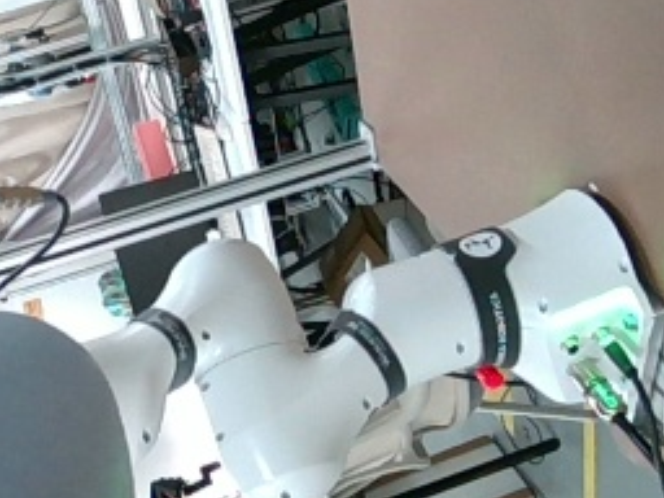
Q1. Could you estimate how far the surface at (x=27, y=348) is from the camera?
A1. 16.9 centimetres.

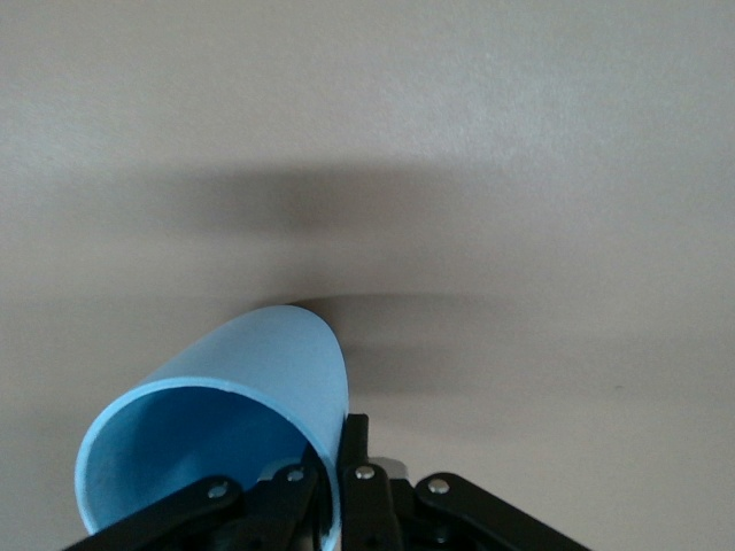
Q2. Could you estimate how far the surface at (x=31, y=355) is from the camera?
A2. 24.6 centimetres.

